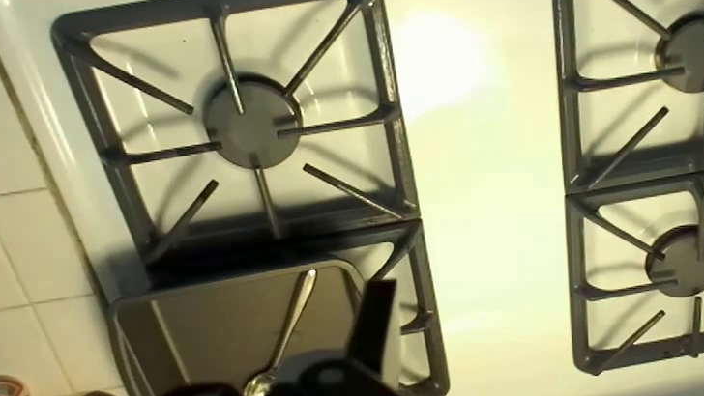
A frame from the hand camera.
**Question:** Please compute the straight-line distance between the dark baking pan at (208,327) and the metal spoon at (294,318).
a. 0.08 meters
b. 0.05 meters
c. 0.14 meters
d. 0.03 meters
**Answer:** a

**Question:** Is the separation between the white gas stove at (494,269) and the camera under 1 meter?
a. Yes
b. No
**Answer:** a

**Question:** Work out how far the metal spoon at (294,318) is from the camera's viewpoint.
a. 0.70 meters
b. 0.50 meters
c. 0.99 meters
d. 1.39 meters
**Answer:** a

